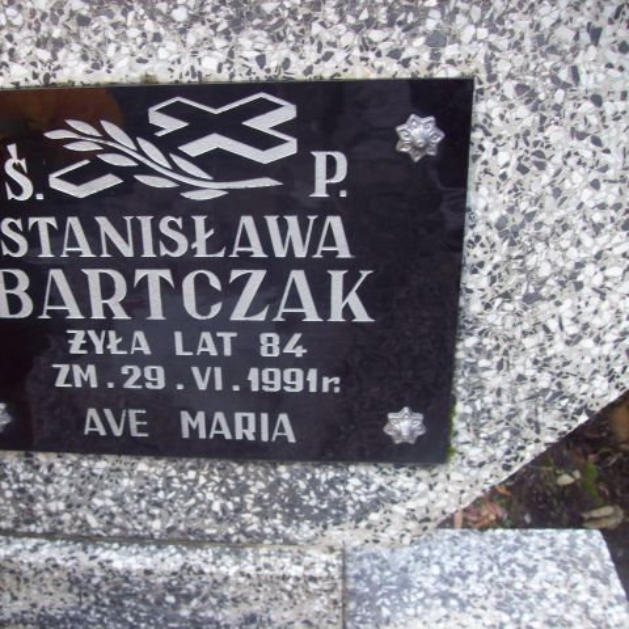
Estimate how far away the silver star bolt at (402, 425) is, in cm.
65.9
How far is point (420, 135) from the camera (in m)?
0.56
